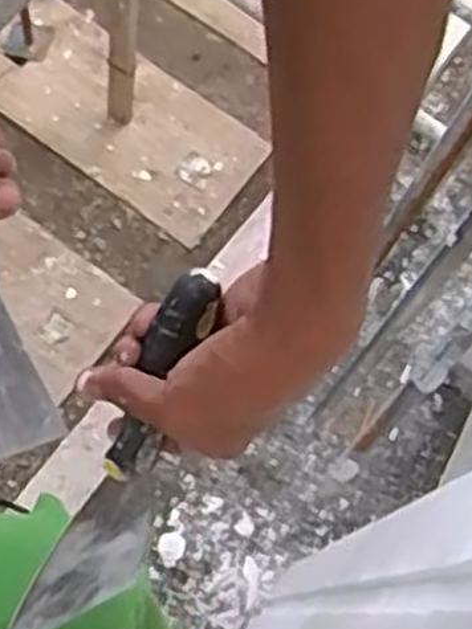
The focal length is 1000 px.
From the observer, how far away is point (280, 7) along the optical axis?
30.1 cm

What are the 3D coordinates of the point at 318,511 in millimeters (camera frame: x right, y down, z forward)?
(174, 414, 2128)

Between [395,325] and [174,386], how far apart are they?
1.29 metres

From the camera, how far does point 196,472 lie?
7.032 ft

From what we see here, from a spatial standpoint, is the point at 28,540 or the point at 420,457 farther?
the point at 420,457

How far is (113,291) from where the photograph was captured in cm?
288.4

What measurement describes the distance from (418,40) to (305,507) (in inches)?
75.13

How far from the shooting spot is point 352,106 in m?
0.31

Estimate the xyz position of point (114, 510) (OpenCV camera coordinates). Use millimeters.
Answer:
(-61, 98, 503)

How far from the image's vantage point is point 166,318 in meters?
0.44

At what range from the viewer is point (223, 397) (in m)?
0.41

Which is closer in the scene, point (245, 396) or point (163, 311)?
point (245, 396)

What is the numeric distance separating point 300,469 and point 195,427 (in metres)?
1.75

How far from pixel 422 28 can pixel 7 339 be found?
256 mm

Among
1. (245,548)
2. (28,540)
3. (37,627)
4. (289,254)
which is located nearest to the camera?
(289,254)

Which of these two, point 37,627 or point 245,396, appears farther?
point 37,627

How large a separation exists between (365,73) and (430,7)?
2.7 centimetres

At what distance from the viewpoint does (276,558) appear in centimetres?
207.2

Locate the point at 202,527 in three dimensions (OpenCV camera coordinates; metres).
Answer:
(-0.071, 0.444, 2.108)

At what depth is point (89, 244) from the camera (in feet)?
9.60

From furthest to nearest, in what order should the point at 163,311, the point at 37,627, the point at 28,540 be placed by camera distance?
the point at 28,540 > the point at 37,627 > the point at 163,311

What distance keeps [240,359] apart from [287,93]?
11.6 centimetres

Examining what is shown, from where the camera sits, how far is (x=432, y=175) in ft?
5.36
